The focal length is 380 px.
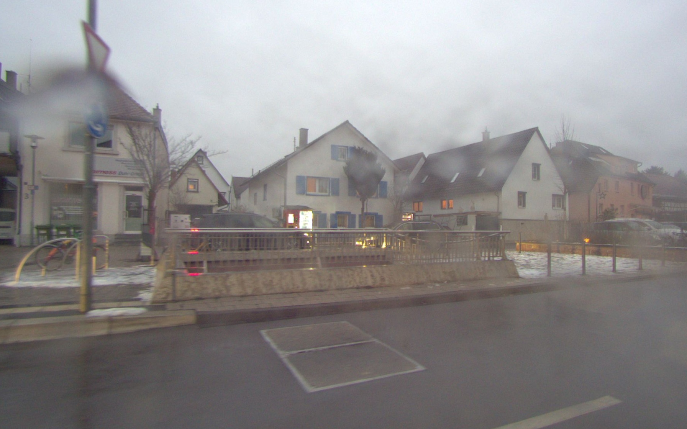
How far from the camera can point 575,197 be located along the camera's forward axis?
41461 mm

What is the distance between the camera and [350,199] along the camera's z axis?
2590 cm

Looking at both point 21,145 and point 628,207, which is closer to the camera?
point 21,145

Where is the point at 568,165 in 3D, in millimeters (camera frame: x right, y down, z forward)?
(11059, -2337, 18596)

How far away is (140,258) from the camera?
1193 centimetres

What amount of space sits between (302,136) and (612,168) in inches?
1553

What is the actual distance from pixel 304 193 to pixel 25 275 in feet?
57.3

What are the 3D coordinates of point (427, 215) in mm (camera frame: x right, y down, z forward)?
(8749, 79, 39082)

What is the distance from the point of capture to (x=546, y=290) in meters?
7.74

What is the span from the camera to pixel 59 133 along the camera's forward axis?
18374 millimetres

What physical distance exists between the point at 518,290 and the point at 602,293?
62.5 inches

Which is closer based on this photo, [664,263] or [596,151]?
[664,263]

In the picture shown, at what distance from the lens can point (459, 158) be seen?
38.7m

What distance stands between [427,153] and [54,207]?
119ft

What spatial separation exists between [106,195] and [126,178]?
129 cm

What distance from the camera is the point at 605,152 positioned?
46913 mm

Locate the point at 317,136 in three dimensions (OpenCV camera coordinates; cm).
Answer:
(-171, -494, 2493)

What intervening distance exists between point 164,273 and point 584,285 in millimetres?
8495

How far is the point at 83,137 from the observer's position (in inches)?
194

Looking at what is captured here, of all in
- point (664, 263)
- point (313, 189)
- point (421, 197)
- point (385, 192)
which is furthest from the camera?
point (421, 197)

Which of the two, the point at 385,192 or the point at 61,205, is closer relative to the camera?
the point at 61,205

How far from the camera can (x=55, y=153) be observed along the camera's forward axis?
1827cm

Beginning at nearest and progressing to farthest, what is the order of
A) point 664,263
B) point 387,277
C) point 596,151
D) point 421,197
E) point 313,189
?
point 387,277, point 664,263, point 313,189, point 421,197, point 596,151
